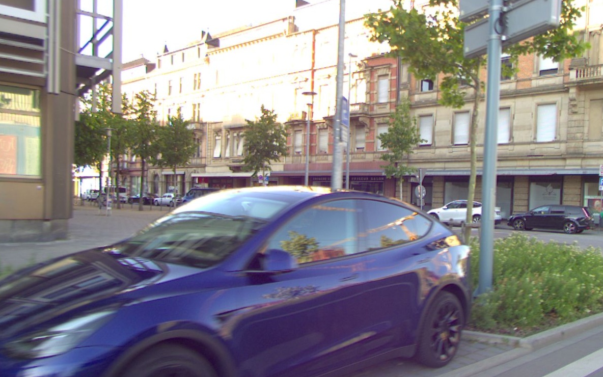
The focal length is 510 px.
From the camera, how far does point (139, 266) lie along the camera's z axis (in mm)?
3294

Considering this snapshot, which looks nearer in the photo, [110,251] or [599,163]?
[110,251]

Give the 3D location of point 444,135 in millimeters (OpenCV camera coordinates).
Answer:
(10181, -3639, 35783)

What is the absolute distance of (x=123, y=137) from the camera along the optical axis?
38984 millimetres

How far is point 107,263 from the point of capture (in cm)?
340

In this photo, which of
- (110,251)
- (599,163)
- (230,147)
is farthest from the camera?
(230,147)

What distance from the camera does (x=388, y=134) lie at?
890 inches

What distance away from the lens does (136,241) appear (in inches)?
160

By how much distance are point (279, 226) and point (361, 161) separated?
122ft

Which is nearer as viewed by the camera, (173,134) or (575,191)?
(575,191)

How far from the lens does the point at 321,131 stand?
44043 mm

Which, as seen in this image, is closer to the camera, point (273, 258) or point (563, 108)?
point (273, 258)

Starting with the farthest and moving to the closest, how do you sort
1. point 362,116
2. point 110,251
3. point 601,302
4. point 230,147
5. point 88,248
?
point 230,147 > point 362,116 > point 601,302 > point 88,248 > point 110,251

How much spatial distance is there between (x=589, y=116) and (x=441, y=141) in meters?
9.60

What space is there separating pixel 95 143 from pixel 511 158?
27.7 meters

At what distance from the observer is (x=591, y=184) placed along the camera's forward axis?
31351 millimetres

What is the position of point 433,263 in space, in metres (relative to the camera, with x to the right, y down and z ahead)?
(1.21, 0.66, 4.56)

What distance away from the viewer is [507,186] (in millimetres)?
32267

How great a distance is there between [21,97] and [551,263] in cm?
1179

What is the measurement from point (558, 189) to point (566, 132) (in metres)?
3.38

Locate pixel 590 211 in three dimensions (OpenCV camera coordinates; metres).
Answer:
(14.87, 1.15, 25.47)

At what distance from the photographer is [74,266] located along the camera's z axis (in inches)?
136

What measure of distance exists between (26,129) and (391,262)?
10.8m
